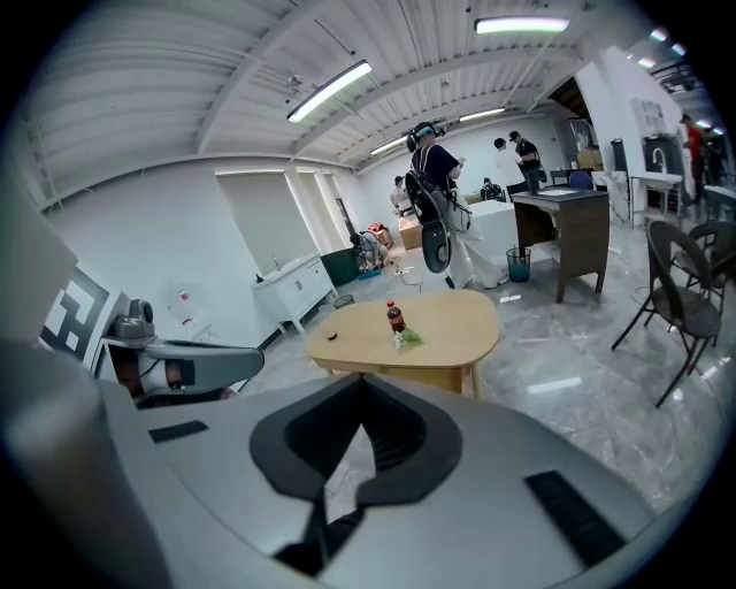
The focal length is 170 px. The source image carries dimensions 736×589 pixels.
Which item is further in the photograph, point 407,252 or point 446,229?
point 407,252

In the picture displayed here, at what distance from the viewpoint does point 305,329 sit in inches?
86.28

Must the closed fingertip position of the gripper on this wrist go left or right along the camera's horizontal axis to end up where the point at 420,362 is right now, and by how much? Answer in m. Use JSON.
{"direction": "right", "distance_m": 0.200}

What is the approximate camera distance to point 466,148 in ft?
11.579

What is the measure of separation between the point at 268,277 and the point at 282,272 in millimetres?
293

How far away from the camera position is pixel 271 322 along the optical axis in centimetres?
230.2

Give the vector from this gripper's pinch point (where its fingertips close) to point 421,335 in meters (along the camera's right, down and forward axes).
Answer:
(0.239, 0.137, 0.588)

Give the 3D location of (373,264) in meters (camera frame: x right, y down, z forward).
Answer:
(0.136, -0.478, 3.203)

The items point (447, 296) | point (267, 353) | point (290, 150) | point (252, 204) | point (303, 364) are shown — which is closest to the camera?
point (447, 296)

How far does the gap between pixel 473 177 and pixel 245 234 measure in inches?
214.33

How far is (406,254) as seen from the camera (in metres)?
3.394

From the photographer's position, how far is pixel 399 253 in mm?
3629

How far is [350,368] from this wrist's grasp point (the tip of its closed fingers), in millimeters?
766

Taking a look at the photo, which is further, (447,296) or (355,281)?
(355,281)

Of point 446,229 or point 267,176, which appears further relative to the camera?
point 267,176

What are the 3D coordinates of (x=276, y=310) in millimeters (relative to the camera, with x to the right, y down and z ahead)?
(-1173, 267, 2141)

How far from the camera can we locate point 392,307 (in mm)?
717

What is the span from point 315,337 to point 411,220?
357.8 centimetres

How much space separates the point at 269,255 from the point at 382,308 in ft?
7.729

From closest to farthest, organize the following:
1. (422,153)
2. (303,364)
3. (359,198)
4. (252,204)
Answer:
(422,153) < (303,364) < (252,204) < (359,198)

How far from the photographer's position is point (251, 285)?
2115 millimetres

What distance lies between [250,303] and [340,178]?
4.298 m

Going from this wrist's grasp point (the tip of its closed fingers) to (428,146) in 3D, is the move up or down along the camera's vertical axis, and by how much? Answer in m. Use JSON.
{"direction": "up", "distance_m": 1.208}

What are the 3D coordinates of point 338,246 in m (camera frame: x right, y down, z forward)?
(-0.682, -1.080, 4.277)

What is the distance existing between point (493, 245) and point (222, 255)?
11.035 feet

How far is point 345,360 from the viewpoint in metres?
0.742

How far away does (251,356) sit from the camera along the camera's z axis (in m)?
0.133
